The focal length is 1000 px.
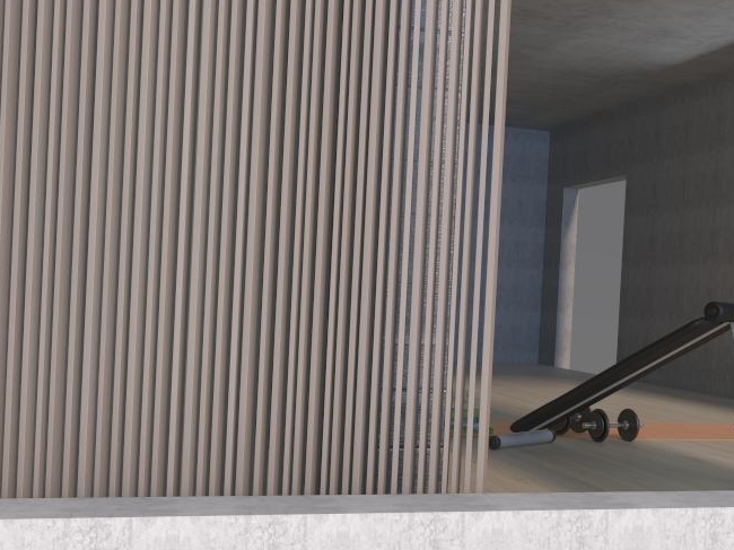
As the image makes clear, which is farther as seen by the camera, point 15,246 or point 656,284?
point 656,284

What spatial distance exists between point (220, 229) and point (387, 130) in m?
0.43

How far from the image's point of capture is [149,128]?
212 cm

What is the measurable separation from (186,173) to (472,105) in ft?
2.17

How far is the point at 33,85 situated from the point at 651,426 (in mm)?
4710

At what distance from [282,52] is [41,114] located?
518mm

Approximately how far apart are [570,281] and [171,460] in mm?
9759

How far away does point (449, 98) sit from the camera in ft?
7.47

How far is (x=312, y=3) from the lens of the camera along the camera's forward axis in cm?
220

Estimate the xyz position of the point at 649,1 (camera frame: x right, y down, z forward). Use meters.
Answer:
(1.90, -1.83, 6.71)

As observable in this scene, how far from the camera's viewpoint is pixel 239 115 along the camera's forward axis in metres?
2.19

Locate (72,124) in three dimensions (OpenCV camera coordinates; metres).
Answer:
(-0.60, -0.31, 2.09)

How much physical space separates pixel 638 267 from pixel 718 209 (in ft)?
4.50

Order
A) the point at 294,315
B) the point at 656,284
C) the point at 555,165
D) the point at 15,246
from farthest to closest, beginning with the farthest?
the point at 555,165 > the point at 656,284 > the point at 294,315 > the point at 15,246

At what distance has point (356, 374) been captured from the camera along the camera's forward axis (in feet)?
7.41

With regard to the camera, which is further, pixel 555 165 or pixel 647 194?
pixel 555 165

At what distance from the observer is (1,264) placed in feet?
6.69

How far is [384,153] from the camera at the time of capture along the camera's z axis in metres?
2.24

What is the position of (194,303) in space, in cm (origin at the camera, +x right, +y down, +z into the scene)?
(-36, 6, 212)

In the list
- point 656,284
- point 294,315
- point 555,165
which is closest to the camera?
point 294,315

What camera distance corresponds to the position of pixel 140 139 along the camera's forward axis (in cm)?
210

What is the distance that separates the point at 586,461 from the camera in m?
4.48

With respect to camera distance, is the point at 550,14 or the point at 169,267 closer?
the point at 169,267
